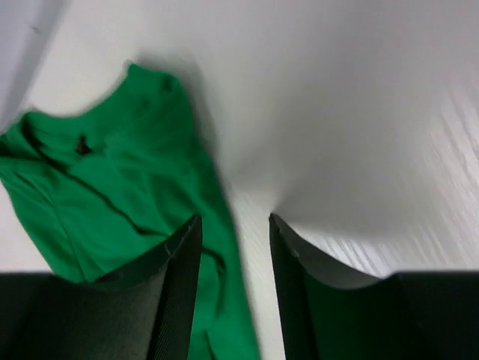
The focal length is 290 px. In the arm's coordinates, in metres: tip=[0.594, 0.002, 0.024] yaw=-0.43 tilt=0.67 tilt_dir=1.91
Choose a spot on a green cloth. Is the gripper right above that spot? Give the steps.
Green cloth: pixel (113, 181)
Going straight down, the gripper lands at: (252, 204)
Error right in the image ≈ -0.103 m
Error up in the image ≈ -0.002 m
Image right, in the arm's axes = (cos(yaw), sin(yaw)) = (cos(-0.43), sin(-0.43)) = (0.909, -0.417)
Image up, in the arm's axes = (-sin(yaw), cos(yaw)) = (0.417, 0.909)
Move = error right * image right + error up * image up = -0.103 * (0.909, -0.417) + (-0.002) * (0.417, 0.909) = (-0.094, 0.041) m
Target = tip + move = (0.594, 0.002) + (-0.094, 0.041) = (0.500, 0.043) m
Length of the move = sqrt((-0.094)^2 + 0.041^2) = 0.103 m
Lined up (within 0.02 m)? 0.103 >= 0.02, so no
